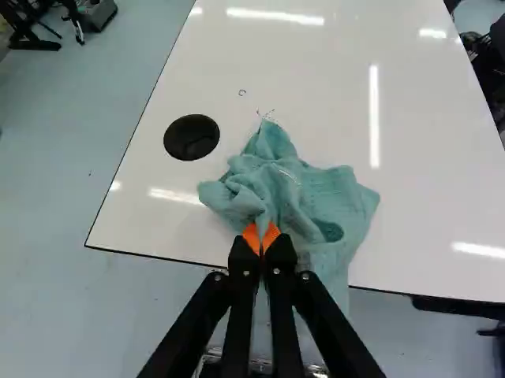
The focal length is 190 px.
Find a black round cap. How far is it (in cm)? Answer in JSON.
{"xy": [191, 137], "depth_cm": 29.9}
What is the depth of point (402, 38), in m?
0.379
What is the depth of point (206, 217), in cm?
25.6
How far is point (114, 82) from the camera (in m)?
1.375
